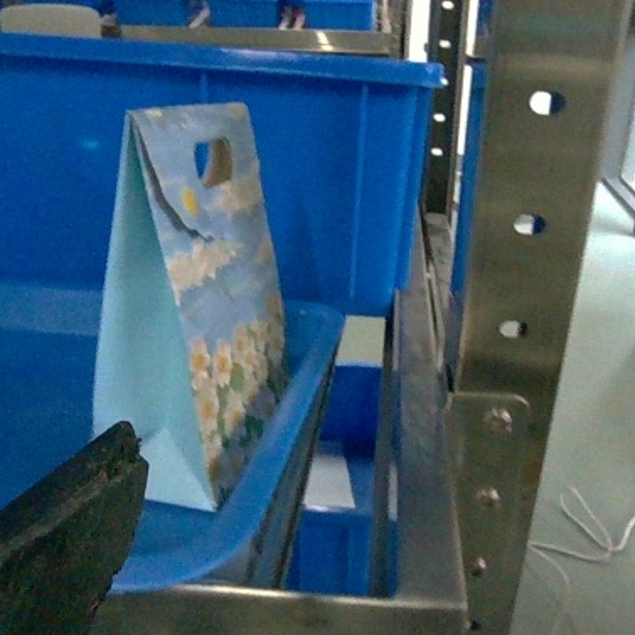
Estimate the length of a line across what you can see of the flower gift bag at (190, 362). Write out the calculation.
True size ≈ 15.6 cm
Edge pixels: (190, 106), (190, 506)
Size in pixels = 506 - 106 = 400 px
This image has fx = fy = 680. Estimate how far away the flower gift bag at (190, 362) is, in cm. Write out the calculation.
Depth = focal length × true size / size in pixels = 680 × 15.6 / 400 = 26.5 cm
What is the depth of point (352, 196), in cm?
43.1
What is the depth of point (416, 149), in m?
0.446
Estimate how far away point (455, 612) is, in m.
0.201
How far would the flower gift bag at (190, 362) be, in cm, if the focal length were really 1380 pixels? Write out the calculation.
Depth = focal length × true size / size in pixels = 1380 × 15.6 / 400 = 53.8 cm
